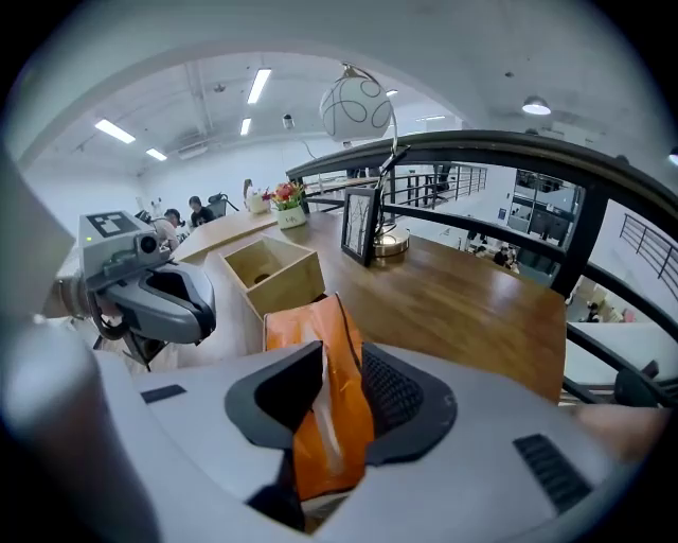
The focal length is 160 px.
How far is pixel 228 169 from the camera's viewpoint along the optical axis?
3.758 meters

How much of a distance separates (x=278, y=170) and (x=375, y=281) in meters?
5.387

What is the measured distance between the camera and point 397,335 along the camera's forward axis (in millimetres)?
190

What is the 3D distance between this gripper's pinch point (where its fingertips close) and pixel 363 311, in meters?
0.136

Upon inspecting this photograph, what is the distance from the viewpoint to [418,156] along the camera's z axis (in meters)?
0.371

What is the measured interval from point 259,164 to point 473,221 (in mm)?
5491

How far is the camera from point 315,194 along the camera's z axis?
4.411ft

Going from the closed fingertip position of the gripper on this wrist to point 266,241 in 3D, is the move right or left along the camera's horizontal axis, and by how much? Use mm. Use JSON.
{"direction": "left", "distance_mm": 171}

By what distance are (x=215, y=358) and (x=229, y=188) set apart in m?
5.462

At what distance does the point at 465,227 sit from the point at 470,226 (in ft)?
0.052

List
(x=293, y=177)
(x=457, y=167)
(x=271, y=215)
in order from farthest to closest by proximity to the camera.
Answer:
(x=457, y=167)
(x=293, y=177)
(x=271, y=215)

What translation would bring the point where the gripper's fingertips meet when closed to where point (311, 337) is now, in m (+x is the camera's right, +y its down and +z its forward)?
(-0.015, 0.006, 0.018)

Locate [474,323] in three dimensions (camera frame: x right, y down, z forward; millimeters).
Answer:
(185, 79, 175)

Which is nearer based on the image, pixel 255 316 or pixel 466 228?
pixel 255 316

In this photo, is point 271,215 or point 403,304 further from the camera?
point 271,215

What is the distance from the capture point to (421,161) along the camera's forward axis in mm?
378

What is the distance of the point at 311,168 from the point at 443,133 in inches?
29.05

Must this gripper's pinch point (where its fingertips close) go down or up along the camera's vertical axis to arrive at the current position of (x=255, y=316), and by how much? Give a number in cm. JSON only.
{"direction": "down", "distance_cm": 3.5}

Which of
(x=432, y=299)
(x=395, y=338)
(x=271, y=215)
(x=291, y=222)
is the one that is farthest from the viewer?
(x=271, y=215)

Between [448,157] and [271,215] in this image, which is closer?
[448,157]

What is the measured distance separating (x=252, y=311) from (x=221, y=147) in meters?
5.759

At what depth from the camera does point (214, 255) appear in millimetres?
566

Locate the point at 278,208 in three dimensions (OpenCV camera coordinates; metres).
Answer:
(-0.263, -0.250, 0.645)

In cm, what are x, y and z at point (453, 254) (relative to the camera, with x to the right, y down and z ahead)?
(26.0, -2.8, 31.9)

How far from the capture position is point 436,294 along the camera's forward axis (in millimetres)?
235

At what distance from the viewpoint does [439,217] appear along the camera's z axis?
42.6 centimetres

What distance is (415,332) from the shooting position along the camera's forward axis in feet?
0.617
